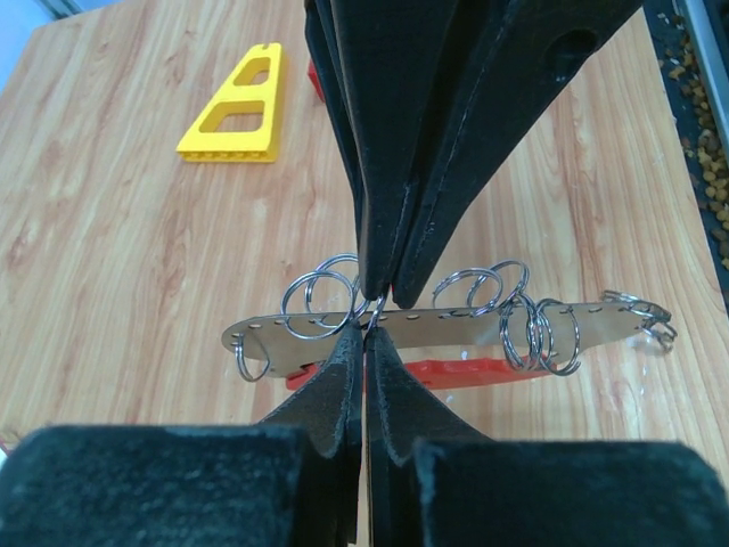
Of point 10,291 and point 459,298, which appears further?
point 10,291

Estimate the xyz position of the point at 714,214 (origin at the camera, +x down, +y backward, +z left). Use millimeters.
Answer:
(-36, -295, -214)

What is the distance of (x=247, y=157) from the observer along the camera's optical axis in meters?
0.41

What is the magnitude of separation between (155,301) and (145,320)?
0.02 metres

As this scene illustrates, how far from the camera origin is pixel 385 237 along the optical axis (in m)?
0.12

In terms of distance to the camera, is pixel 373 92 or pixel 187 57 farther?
pixel 187 57

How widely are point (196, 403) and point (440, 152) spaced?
28.9 cm

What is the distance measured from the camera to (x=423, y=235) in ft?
0.37

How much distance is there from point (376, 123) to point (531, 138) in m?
0.28

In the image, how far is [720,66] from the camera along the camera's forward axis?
31.9cm

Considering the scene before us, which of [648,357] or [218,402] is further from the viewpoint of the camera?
[218,402]

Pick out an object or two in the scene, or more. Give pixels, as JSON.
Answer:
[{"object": "keyring", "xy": [507, 309]}]

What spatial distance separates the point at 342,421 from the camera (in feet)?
0.26

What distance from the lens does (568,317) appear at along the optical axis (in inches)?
6.37

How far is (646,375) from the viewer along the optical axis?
25.2 centimetres

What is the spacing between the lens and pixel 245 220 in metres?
0.39

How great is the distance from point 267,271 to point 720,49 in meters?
0.34

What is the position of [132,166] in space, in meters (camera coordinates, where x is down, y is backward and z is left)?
(-0.100, -0.466, 0.219)
